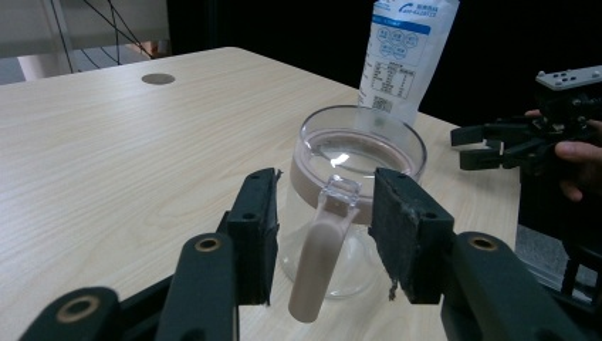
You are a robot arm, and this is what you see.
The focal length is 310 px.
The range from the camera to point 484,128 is 40.7 cm.
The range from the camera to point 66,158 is 28.9 cm.
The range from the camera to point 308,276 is 15.0 cm.
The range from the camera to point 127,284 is 19.8 cm.
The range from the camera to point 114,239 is 22.5 cm.
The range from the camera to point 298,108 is 46.8 cm.
